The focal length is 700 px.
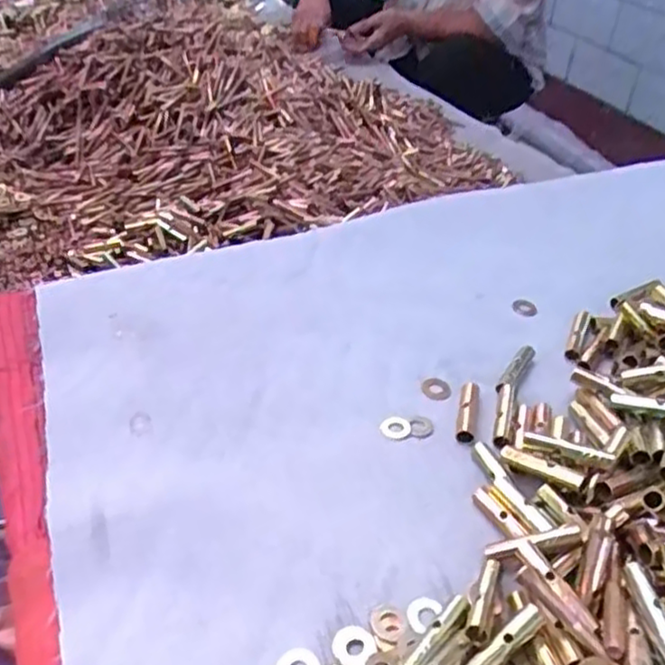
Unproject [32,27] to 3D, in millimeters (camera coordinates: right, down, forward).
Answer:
(-631, -643, 1465)

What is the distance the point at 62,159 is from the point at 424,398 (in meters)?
0.83

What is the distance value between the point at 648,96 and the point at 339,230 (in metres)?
1.79

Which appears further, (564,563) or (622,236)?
(622,236)

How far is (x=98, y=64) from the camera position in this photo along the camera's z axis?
108.7 centimetres

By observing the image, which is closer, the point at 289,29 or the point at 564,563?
the point at 564,563

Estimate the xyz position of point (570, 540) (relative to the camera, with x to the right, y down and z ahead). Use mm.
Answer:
(105, 92, 307)

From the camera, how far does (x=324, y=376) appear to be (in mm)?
413

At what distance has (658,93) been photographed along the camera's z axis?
1.94 metres

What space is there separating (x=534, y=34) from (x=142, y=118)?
48.42 inches

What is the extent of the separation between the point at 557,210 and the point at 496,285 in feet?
0.46

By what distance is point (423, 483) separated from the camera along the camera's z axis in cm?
35.4

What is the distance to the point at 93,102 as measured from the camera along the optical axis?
108.4 centimetres

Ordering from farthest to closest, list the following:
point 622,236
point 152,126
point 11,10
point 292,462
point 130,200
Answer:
point 11,10 → point 152,126 → point 130,200 → point 622,236 → point 292,462

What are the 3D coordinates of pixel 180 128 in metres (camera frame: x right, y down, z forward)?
(-0.220, -0.295, 1.006)

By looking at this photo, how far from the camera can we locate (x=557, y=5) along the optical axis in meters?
2.27

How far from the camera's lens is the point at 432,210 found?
0.57 meters

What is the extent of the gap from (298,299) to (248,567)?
0.680 ft

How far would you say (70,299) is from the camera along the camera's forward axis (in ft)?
1.43

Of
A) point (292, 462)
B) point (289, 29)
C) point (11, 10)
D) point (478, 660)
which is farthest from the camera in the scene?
point (289, 29)

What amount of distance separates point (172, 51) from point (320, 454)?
93.3 cm

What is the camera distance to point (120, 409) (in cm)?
36.5

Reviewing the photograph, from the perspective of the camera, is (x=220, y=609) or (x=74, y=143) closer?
(x=220, y=609)
